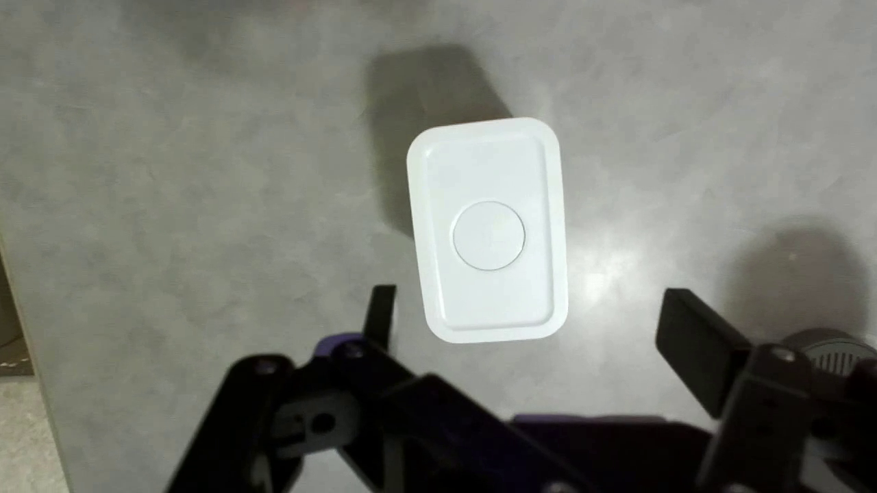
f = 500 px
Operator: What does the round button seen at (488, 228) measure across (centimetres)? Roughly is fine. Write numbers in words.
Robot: five centimetres
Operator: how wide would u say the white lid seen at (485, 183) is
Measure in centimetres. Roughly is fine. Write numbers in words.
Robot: eleven centimetres
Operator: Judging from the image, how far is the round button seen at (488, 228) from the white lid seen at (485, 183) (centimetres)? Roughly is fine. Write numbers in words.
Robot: three centimetres
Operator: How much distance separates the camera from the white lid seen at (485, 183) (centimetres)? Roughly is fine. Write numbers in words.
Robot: thirty-five centimetres
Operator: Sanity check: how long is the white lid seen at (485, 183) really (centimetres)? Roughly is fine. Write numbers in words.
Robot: sixteen centimetres
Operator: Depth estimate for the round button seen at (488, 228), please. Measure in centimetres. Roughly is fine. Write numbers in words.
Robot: thirty-five centimetres
